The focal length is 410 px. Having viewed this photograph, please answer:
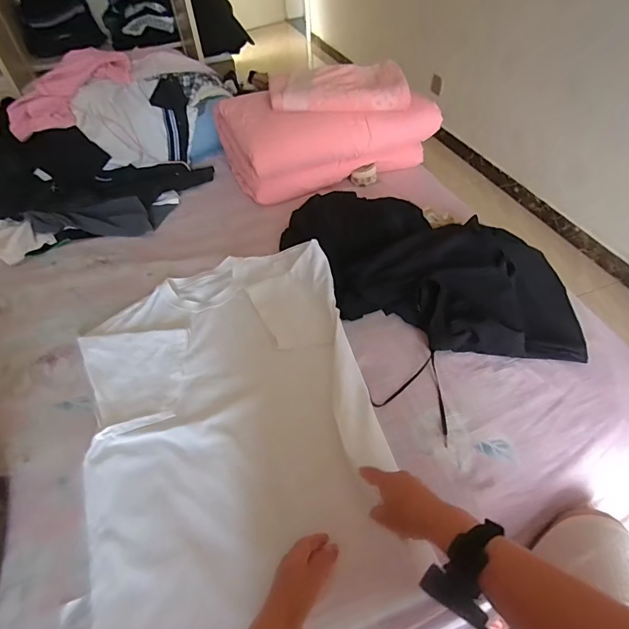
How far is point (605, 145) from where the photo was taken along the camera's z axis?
156.9cm

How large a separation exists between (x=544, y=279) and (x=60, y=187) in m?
1.248

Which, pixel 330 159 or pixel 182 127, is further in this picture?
pixel 182 127

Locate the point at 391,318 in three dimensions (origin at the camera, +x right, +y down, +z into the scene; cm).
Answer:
(15.8, 0.8, 83.9)

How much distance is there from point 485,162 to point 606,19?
2.433 ft

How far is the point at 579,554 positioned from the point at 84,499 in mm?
723

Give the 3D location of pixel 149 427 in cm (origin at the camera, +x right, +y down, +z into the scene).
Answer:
(-29.1, 19.8, 71.9)

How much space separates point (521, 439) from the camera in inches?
26.44

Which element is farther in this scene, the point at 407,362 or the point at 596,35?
the point at 596,35

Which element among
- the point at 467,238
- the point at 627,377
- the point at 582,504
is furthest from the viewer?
the point at 467,238

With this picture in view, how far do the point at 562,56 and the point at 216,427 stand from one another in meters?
1.982

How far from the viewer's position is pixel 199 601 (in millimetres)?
569

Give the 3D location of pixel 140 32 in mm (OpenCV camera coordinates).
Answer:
(-977, -1583, 2289)

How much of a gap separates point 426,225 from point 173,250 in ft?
2.088

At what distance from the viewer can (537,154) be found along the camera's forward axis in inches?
74.20

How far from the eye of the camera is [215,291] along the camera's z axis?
3.004 feet

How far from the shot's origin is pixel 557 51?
66.41 inches

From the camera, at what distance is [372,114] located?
107.6cm

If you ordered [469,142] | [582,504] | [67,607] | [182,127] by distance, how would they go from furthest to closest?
1. [469,142]
2. [182,127]
3. [582,504]
4. [67,607]

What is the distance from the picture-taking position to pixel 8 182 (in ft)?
3.699

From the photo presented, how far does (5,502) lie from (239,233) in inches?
29.10

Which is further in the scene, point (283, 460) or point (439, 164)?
point (439, 164)

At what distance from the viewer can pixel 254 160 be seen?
1035 mm
